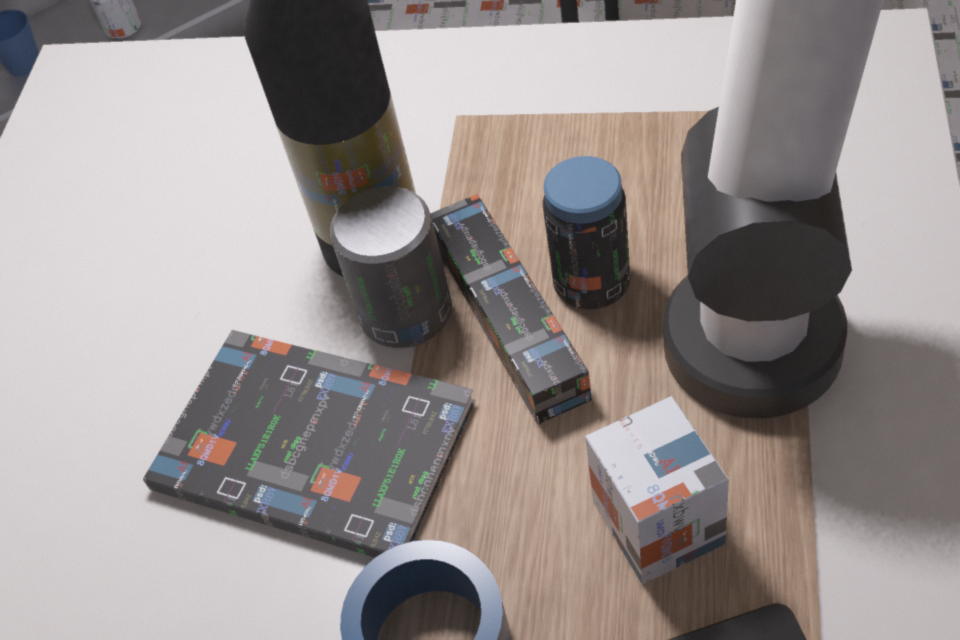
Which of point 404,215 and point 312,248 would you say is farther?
point 312,248

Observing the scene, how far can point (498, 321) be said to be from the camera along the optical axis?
0.908m

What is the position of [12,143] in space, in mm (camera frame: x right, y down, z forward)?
(-441, -166, 1164)

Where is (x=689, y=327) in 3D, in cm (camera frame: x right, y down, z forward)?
(15.0, 0.5, 88.7)

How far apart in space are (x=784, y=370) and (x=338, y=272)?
0.368m

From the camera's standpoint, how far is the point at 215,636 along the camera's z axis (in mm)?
830

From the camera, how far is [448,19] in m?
2.570

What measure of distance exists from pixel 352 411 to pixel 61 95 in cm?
51.4

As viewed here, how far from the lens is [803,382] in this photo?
0.848 metres

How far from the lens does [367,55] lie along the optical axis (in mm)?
848

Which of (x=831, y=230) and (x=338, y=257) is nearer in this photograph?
(x=831, y=230)

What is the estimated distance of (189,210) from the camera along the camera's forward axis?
1079 millimetres

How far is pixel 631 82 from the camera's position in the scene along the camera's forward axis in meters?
1.103

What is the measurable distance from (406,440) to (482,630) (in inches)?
6.88

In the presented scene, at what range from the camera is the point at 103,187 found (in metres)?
1.111

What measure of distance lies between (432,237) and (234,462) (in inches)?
8.52

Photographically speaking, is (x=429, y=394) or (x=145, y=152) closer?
(x=429, y=394)

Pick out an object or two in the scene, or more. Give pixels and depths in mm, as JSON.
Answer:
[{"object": "can", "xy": [392, 266], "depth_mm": 873}, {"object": "jar", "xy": [587, 232], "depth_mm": 875}]
